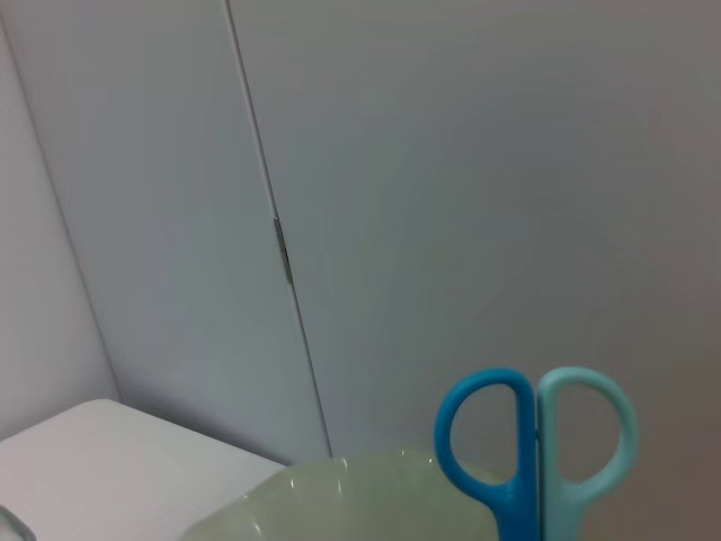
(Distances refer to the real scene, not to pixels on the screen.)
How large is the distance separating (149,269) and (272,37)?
310mm

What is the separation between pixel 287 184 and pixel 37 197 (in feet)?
1.370

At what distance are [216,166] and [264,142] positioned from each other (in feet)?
0.213

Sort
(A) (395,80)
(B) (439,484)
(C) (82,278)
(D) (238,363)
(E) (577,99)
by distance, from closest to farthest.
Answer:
(E) (577,99)
(A) (395,80)
(B) (439,484)
(D) (238,363)
(C) (82,278)

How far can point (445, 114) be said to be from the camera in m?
0.330

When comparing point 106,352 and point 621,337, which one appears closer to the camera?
point 621,337

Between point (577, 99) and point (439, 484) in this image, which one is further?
point (439, 484)

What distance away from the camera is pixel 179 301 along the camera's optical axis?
0.613m

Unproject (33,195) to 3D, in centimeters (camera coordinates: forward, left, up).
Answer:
(72.6, 35.2, 8.1)

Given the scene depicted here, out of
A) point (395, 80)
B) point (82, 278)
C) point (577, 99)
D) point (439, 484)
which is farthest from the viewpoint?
point (82, 278)

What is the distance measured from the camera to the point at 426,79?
331 millimetres

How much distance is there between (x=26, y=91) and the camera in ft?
2.274

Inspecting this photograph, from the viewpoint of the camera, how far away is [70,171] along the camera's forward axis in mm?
685

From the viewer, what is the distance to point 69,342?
770 mm

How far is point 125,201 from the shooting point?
0.619 meters

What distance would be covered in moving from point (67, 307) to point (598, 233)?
63.9 centimetres

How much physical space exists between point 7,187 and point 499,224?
577 millimetres

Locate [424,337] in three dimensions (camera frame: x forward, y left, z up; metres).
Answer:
(0.398, -0.033, -0.038)

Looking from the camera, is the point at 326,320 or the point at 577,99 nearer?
the point at 577,99

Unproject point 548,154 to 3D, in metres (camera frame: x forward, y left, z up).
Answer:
(0.300, -0.079, 0.051)

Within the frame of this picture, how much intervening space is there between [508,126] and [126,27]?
1.094ft

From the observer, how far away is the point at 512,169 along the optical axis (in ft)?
1.036

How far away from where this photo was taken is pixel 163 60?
48.8 cm
